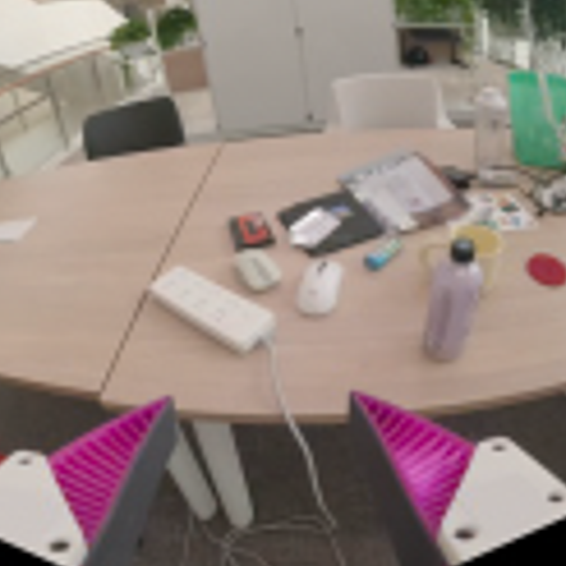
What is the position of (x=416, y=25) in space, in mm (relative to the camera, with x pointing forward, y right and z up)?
(2550, 1088, 1982)

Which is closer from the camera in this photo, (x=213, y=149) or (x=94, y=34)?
(x=213, y=149)

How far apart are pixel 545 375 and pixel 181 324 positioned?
0.567 meters

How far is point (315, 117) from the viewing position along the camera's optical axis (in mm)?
3115

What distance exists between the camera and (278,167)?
1095 mm

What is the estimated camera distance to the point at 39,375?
1.859 feet

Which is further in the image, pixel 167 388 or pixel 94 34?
pixel 94 34

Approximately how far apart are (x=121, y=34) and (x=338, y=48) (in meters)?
1.790

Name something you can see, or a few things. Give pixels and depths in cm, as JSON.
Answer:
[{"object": "large rounded wooden table", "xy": [66, 264], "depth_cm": 82.7}, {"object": "dark chair", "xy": [135, 131], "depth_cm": 161.3}, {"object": "white cabinet", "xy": [296, 34], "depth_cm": 268.3}, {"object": "small bottle", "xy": [453, 301], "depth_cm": 45.1}]

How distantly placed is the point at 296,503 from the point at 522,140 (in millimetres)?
1324

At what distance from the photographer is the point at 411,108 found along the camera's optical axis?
49.71 inches

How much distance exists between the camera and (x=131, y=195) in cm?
107.4

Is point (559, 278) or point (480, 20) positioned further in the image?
point (480, 20)

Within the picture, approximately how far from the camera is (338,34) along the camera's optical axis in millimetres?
2661

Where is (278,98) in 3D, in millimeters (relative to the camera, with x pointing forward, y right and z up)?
(3029, -25, 1488)

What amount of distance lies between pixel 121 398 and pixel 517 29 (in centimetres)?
460.7

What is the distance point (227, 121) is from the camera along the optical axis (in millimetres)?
3174

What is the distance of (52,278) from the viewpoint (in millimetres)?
789
